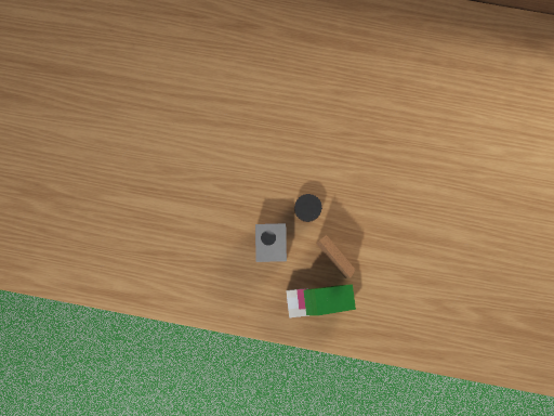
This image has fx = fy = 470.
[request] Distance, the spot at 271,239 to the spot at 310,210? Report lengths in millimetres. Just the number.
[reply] 95
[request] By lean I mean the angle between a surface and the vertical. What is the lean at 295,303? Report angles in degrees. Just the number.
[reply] 90
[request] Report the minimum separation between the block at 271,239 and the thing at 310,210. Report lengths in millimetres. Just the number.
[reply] 29
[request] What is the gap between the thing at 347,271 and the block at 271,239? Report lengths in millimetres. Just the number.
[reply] 60
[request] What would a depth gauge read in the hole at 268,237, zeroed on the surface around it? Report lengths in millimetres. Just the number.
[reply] 18
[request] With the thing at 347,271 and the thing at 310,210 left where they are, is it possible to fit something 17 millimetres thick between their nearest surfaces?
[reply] Yes
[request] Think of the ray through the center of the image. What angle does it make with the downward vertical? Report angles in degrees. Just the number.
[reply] 8
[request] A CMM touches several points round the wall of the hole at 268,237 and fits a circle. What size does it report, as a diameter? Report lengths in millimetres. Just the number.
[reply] 29
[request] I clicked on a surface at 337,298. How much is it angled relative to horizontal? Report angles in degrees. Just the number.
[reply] 28
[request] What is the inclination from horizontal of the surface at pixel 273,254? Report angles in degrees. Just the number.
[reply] 0
